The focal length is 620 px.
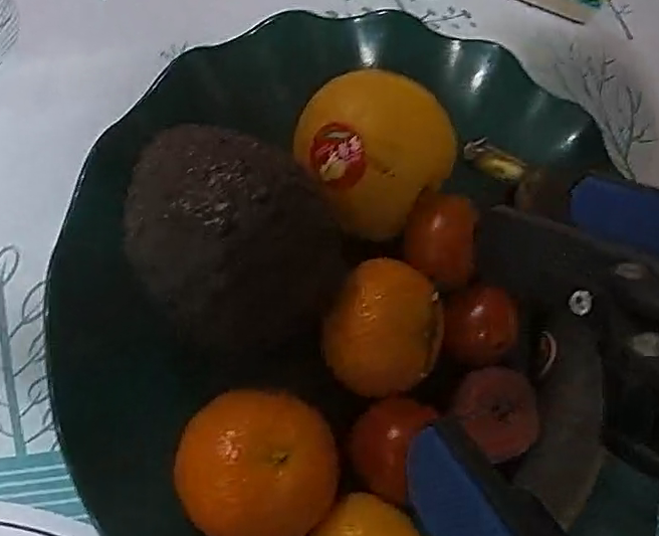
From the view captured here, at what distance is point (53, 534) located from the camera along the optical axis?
0.517ft

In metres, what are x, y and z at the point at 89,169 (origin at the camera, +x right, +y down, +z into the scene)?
(-0.070, -0.029, 0.171)

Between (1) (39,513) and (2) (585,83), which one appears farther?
(2) (585,83)

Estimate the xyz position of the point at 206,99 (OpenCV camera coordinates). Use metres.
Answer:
(-0.040, -0.056, 0.198)

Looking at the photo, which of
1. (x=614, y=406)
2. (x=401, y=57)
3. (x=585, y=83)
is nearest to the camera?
(x=614, y=406)

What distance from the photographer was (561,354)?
196 millimetres

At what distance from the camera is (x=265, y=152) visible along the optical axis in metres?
0.161

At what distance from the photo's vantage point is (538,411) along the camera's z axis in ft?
0.623

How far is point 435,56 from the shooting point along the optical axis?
23.4 centimetres

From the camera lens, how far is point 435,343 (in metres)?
0.172

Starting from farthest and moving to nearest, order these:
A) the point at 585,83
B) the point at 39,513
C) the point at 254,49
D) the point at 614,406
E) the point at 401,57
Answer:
the point at 585,83 > the point at 401,57 > the point at 254,49 > the point at 39,513 > the point at 614,406

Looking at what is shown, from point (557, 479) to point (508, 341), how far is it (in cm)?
4.6

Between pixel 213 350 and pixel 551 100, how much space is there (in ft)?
0.572

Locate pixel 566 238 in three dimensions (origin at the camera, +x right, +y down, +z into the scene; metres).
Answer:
(0.052, -0.006, 0.127)

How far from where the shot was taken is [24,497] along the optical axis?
0.520ft

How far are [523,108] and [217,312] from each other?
160 mm

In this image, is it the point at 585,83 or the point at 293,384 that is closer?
the point at 293,384

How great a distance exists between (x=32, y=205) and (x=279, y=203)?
93 millimetres

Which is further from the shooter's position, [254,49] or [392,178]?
[254,49]

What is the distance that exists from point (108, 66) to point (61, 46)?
0.072 feet

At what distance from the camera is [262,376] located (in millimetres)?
184

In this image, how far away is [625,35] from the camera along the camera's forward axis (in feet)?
1.044

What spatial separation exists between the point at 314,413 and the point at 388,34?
0.480ft
